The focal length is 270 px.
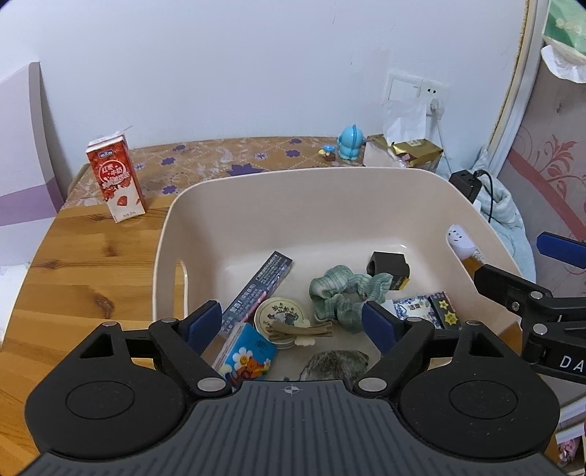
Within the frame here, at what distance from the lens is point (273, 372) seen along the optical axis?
235 millimetres

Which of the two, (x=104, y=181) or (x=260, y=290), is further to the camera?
(x=104, y=181)

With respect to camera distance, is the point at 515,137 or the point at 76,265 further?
the point at 515,137

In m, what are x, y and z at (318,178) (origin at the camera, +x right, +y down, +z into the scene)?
(0.025, -0.062, 0.270)

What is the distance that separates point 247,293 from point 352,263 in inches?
5.38

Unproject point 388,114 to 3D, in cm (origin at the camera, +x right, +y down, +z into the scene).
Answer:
(16.7, -22.2, 42.4)

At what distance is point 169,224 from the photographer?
8.15 inches

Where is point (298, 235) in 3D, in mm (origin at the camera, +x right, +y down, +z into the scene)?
(6, -6, 319)

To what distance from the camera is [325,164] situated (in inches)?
19.82

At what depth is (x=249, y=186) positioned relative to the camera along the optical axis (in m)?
0.261

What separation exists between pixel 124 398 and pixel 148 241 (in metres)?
0.338

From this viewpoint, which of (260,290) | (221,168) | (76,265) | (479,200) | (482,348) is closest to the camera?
(482,348)

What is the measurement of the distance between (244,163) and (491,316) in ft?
1.490

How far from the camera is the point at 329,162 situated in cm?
51.0

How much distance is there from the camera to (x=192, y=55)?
1.352 feet

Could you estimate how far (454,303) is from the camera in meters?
0.277

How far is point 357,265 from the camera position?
1.083ft

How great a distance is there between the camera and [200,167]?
0.472 m

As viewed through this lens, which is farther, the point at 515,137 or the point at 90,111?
the point at 515,137

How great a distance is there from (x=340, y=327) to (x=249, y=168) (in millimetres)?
326

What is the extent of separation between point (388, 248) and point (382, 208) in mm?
63

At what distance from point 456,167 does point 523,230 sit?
258mm

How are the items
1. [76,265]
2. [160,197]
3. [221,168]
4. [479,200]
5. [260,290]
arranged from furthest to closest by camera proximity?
[479,200], [221,168], [160,197], [76,265], [260,290]
